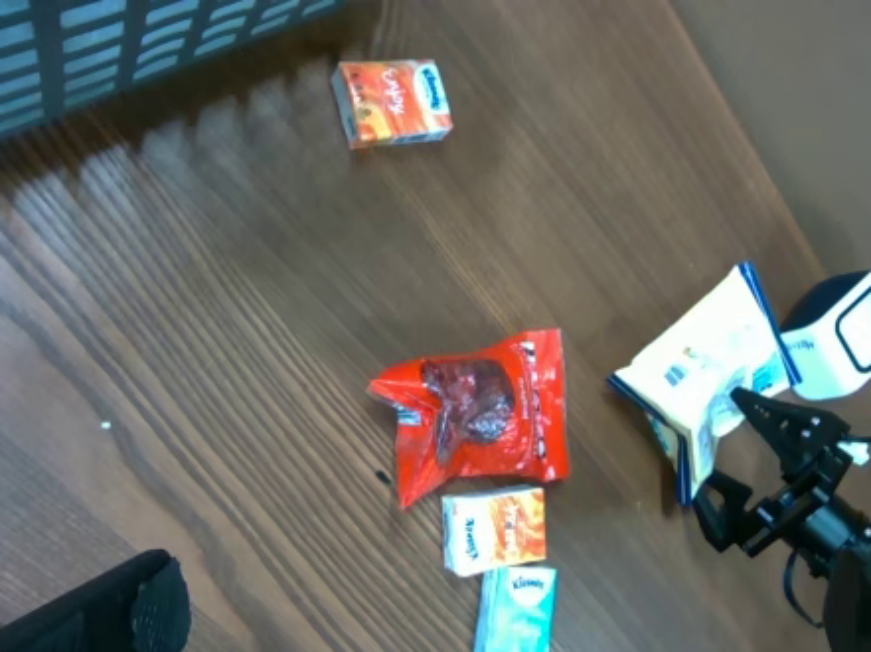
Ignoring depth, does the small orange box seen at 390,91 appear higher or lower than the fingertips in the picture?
higher

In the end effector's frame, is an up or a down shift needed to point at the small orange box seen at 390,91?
up

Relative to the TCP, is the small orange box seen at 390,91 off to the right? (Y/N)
N

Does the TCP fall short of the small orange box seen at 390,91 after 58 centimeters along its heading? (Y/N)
N

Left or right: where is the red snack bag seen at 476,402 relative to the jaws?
left

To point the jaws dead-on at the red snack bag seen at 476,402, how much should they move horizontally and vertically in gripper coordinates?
left: 0.8 inches, then down: 5.6 inches

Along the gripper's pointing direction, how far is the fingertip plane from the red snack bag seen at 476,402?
11.7 inches

